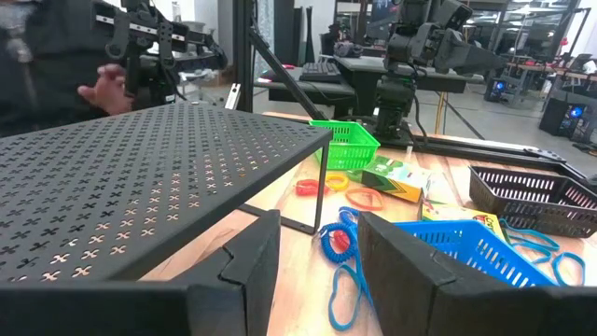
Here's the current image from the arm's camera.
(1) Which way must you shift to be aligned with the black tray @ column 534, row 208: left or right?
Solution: right
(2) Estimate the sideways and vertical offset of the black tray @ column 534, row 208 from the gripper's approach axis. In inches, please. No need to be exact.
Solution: 12 inches to the right / 5 inches down
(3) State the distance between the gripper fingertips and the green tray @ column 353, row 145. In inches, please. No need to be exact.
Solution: roughly 18 inches
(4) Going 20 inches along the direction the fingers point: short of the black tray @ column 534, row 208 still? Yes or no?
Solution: no
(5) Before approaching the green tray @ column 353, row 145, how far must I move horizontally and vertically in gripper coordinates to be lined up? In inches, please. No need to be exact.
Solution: 4 inches to the right / 4 inches down
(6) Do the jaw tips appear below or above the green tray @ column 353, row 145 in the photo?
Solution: below
